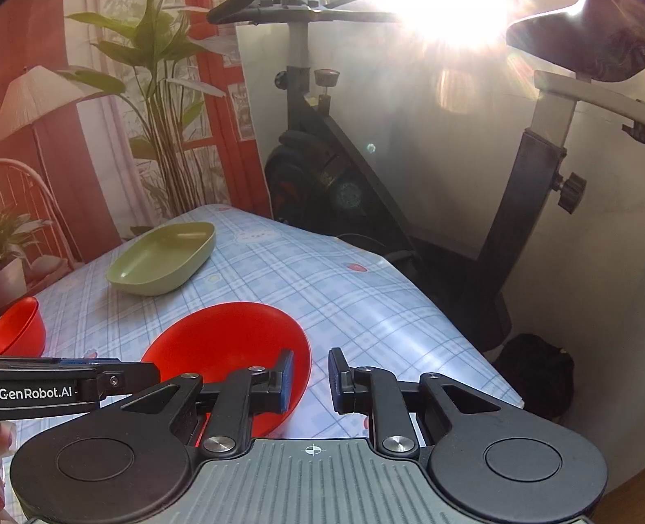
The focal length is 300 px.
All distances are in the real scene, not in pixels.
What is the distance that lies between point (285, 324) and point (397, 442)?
12.3 centimetres

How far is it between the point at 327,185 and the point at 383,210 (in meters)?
0.156

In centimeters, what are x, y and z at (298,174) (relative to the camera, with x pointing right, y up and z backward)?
(-6.2, 23.6, -79.3)

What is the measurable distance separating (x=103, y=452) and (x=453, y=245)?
22.51 inches

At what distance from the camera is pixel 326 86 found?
1.962 feet

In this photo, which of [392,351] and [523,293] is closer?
[392,351]

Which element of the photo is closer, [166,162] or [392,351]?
[392,351]

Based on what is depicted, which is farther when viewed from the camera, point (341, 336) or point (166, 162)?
point (166, 162)

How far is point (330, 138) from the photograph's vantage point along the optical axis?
2.150 feet

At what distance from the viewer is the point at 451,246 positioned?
52.3 centimetres

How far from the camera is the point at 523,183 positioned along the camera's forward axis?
0.345m

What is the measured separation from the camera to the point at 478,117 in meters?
0.612

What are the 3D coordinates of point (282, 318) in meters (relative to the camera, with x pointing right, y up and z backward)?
(-0.023, -0.033, -0.175)

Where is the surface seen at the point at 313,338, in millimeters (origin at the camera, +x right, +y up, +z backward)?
(-7, -62, -241)

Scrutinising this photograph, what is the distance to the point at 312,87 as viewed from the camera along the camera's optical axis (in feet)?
2.208

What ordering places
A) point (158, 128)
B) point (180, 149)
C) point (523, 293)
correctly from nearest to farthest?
point (158, 128) → point (180, 149) → point (523, 293)

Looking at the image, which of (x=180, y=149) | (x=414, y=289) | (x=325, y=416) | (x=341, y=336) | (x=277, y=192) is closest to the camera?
(x=325, y=416)

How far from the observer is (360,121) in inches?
36.93

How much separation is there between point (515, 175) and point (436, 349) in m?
0.296

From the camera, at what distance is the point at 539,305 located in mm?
624

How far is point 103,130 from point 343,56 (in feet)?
2.508

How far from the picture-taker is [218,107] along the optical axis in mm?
614

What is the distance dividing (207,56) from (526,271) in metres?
0.909
